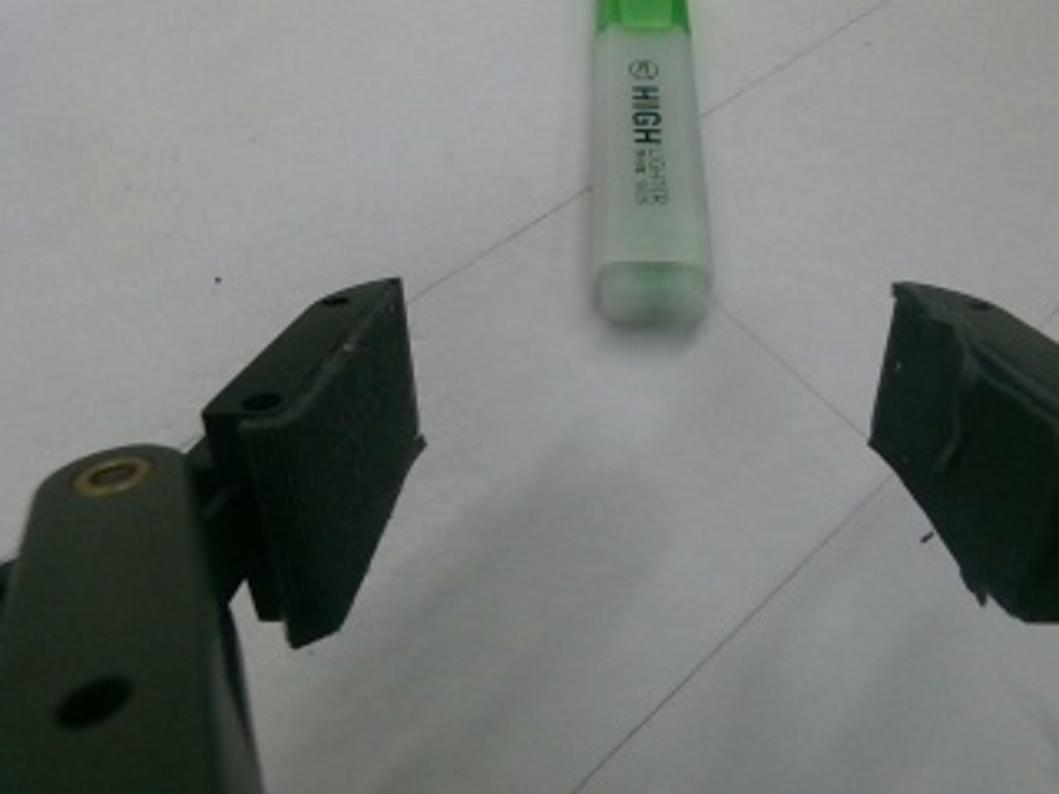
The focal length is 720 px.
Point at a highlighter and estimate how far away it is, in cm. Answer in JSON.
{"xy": [650, 183], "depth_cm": 15.5}
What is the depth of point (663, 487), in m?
0.137
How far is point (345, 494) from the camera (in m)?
0.087
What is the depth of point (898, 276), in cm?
16.2
